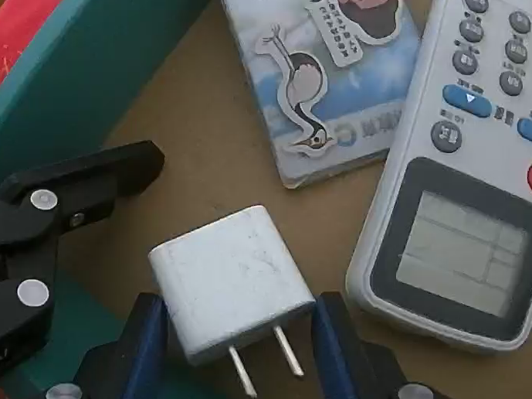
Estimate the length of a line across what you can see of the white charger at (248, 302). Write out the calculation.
True size ≈ 3.5 cm
Edge pixels: (175, 334), (304, 279)
Size in the image = √((304 - 175)² + (334 - 279)²) = 140 px
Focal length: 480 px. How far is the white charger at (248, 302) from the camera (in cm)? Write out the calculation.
Depth = focal length × true size / size in the image = 480 × 3.5 / 140 = 12.0 cm
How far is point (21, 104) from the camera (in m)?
0.123
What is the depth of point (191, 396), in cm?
12.5
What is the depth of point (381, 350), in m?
0.092
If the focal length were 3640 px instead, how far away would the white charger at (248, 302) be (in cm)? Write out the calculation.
Depth = focal length × true size / size in the image = 3640 × 3.5 / 140 = 91.0 cm
